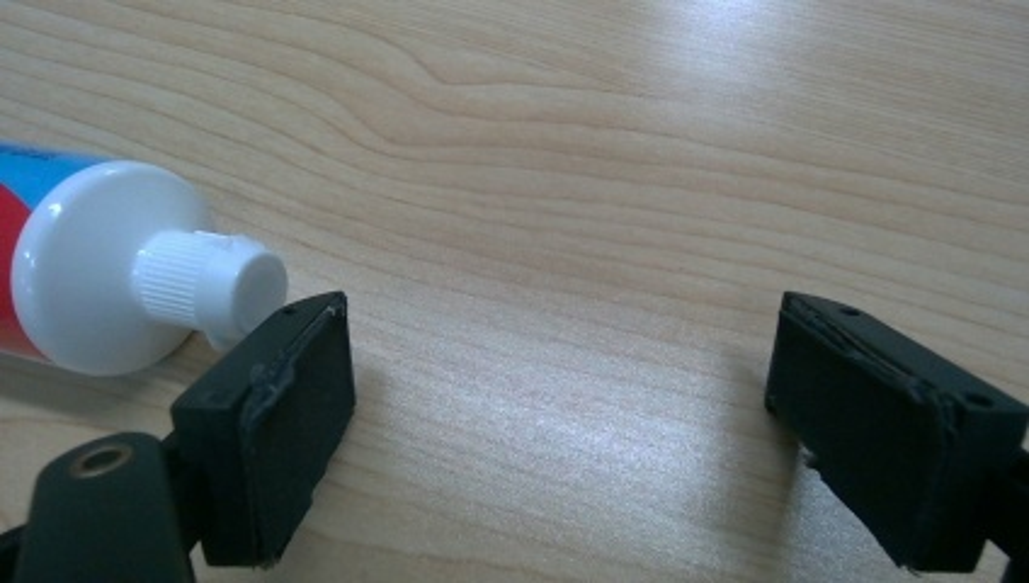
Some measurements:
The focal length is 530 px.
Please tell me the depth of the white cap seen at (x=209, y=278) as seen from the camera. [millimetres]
83 millimetres.
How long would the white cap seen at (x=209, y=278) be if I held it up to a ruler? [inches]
0.9 inches.
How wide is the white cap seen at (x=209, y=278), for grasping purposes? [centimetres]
1.6 centimetres.
